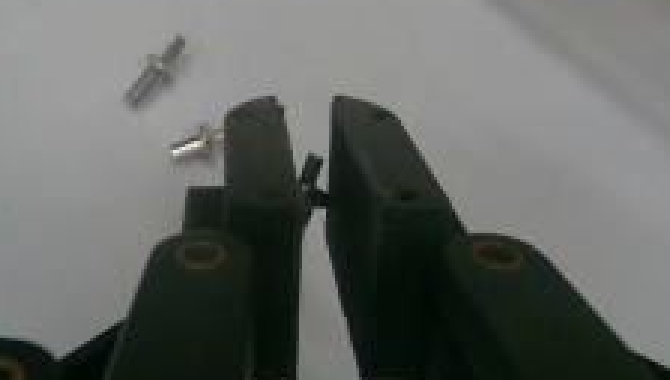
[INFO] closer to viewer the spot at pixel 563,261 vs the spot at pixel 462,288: the spot at pixel 462,288
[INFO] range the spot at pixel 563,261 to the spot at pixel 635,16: 0.065 metres
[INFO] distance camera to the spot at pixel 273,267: 0.081 metres
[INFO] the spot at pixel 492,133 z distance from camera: 0.162 metres
